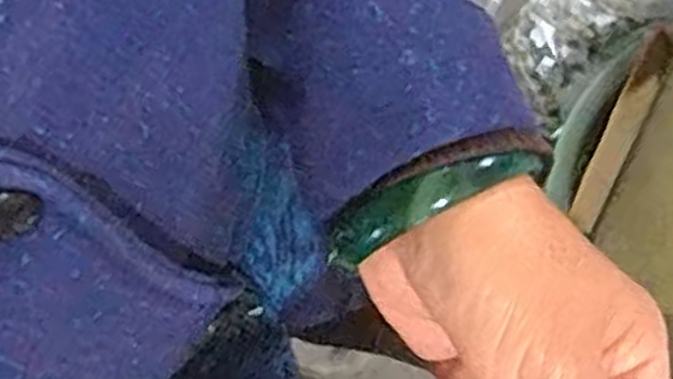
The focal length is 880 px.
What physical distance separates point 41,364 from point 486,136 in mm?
133

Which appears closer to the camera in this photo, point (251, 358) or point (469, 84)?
point (469, 84)

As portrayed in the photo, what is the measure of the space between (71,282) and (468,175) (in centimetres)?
10.7

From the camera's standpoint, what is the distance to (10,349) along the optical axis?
23.8 centimetres

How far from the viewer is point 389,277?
266 mm

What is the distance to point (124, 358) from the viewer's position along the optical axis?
264mm

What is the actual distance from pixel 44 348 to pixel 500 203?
127mm

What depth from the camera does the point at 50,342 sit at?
24.4 centimetres

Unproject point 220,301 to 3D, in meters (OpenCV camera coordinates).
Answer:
(-0.035, 0.034, 0.279)

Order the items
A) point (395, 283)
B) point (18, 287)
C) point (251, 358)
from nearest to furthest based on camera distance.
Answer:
point (18, 287), point (395, 283), point (251, 358)

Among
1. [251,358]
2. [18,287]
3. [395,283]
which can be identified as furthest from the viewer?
[251,358]

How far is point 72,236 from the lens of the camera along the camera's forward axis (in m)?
0.227

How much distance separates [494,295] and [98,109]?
11.2 centimetres

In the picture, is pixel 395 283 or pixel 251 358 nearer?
pixel 395 283

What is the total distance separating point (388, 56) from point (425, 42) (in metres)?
0.011

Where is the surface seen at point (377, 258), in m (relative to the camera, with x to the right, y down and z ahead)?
(0.012, 0.020, 0.263)

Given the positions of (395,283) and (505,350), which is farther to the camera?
(395,283)

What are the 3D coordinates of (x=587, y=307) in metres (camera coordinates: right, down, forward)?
(0.070, 0.033, 0.241)

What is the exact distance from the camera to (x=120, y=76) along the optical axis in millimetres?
231

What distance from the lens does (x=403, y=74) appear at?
0.795 ft

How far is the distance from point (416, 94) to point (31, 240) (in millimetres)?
104

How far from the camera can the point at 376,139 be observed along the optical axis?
0.243 m

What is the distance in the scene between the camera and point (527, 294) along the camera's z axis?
23.5 centimetres
